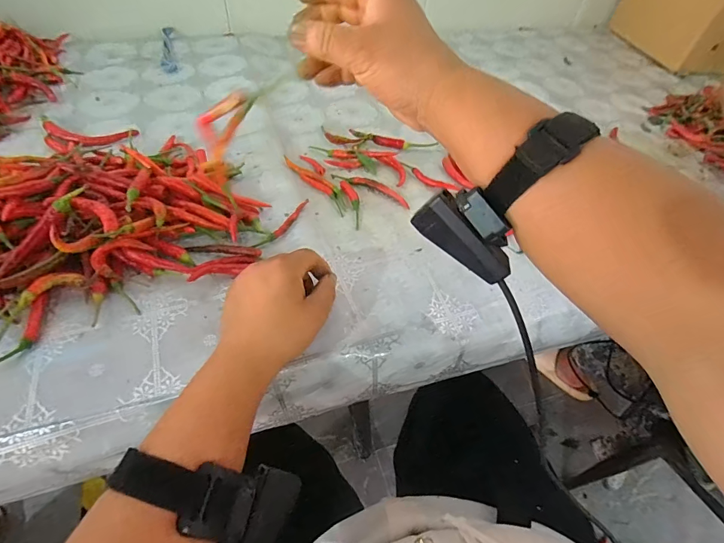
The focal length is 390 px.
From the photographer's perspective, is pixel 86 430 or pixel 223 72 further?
pixel 223 72

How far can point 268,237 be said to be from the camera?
0.390 m

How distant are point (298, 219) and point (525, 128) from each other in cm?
26.0

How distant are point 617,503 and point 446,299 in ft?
2.974

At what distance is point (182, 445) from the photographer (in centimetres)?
22.4

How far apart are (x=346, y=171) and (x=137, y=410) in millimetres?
340

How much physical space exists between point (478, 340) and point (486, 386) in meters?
0.210

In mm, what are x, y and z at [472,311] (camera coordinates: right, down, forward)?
(105, 38, 370)

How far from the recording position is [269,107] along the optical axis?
56.6cm

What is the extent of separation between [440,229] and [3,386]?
0.337 m

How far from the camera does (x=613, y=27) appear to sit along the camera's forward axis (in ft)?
2.994

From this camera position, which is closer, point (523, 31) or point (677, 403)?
point (677, 403)

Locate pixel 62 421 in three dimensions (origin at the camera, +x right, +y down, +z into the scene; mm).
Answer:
(-212, 106, 275)

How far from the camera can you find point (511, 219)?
241mm

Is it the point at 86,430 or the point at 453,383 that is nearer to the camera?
the point at 86,430

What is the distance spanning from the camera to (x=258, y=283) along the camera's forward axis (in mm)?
292

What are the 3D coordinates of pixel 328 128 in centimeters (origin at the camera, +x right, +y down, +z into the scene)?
(-4.8, -20.4, 55.6)

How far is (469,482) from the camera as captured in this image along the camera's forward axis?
537 mm

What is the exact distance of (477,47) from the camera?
2.613 ft

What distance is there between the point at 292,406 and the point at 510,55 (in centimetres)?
78.7

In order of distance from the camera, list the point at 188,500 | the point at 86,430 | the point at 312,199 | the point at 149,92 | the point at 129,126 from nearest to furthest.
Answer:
the point at 188,500 < the point at 86,430 < the point at 312,199 < the point at 129,126 < the point at 149,92

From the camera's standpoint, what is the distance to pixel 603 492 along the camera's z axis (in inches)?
36.84

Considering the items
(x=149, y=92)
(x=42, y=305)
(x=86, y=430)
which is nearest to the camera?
(x=86, y=430)
